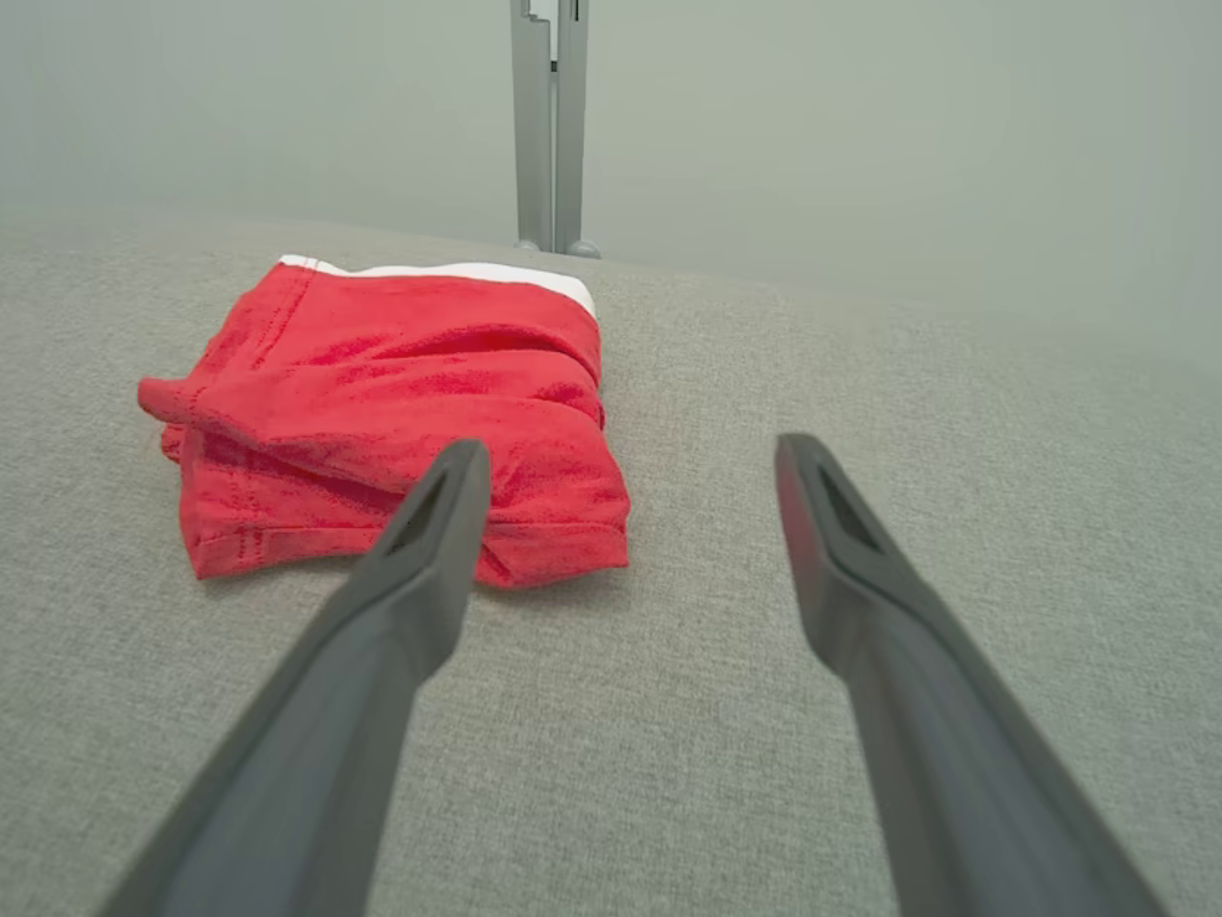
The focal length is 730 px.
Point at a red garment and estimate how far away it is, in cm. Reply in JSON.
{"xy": [368, 364], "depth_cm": 27.1}
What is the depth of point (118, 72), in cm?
82.2
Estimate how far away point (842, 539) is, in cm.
8.7
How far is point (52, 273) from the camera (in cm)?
41.5
